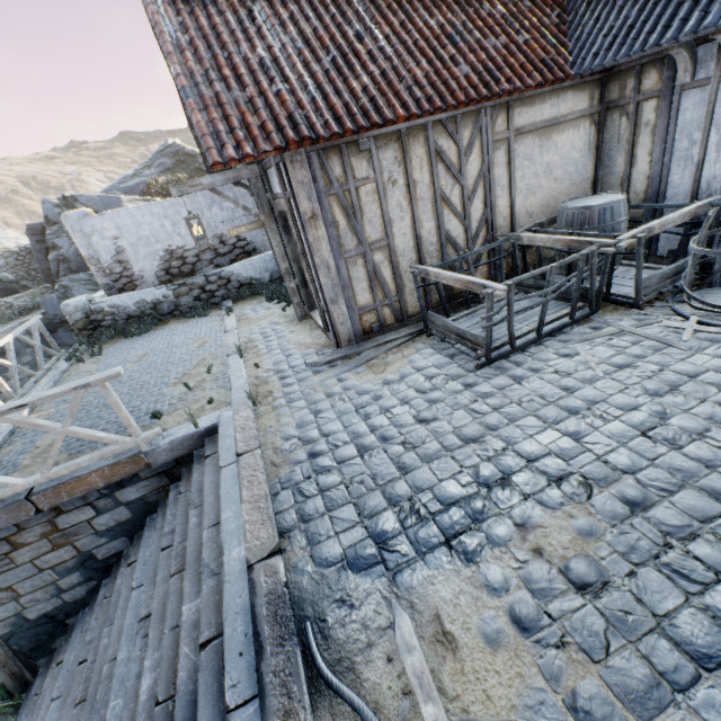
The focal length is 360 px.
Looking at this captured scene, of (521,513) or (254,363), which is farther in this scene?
(254,363)

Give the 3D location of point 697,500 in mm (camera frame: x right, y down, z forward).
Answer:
(2386, 992, 2549)

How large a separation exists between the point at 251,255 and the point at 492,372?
8486mm

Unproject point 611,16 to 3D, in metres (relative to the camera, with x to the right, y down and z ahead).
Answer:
(3.50, -4.81, 5.04)

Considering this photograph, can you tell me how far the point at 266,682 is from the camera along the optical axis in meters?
2.16

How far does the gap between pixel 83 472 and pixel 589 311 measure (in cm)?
701

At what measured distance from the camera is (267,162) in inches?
226

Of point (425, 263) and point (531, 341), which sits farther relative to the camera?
point (425, 263)

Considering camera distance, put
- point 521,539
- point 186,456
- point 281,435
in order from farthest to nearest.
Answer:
point 186,456 > point 281,435 > point 521,539

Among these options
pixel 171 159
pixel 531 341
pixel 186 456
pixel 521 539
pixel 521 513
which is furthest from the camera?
pixel 171 159

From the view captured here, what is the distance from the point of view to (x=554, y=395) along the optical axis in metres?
3.83

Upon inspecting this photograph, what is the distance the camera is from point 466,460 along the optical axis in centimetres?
335

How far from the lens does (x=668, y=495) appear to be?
2633 mm

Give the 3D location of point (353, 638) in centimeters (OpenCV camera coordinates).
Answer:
(-5, 178, 231)

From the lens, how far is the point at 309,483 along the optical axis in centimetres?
356

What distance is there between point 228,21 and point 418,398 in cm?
583

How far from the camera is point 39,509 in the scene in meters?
4.54

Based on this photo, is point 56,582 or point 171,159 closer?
point 56,582

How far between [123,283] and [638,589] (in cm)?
1224

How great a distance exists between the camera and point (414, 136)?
501cm

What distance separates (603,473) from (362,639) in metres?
2.21

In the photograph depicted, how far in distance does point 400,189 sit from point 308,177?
1363 millimetres

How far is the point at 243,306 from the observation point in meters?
9.70
